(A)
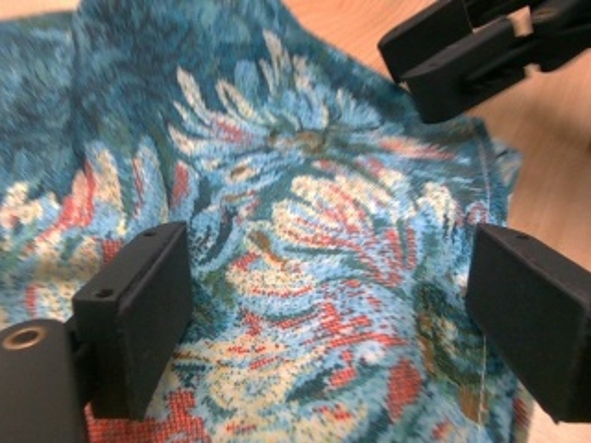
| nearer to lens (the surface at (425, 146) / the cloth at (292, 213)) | the cloth at (292, 213) |
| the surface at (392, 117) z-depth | 18.3 centimetres |
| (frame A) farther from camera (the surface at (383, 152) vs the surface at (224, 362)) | the surface at (383, 152) |
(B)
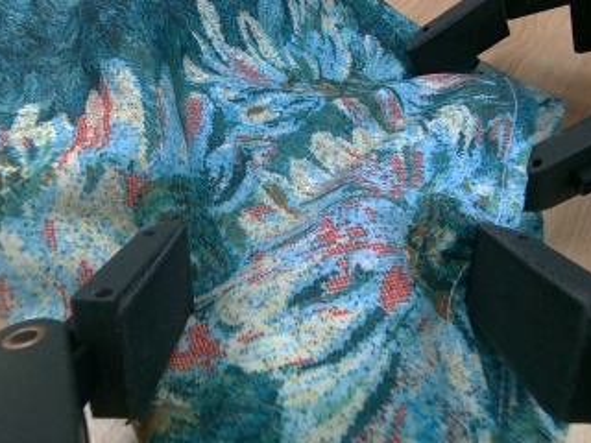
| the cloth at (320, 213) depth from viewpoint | 8.8 centimetres |
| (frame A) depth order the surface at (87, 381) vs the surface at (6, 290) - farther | the surface at (6, 290) |
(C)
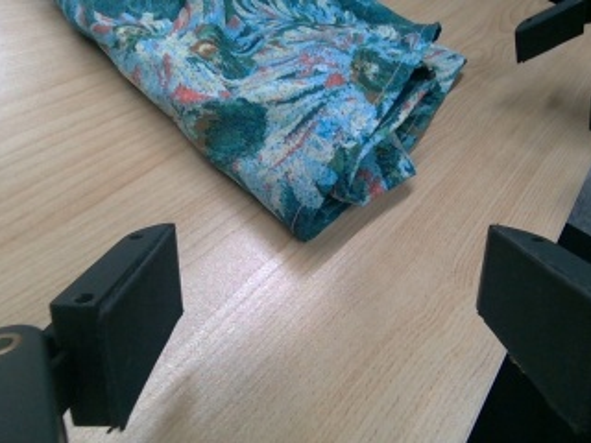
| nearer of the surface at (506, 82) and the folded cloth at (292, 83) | the folded cloth at (292, 83) |
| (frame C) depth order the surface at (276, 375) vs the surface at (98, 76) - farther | the surface at (98, 76) |
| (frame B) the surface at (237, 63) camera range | 13.9 centimetres |
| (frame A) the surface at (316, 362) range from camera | 8.4 centimetres |
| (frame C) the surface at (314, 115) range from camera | 15.3 centimetres |
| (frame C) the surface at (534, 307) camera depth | 7.5 centimetres |
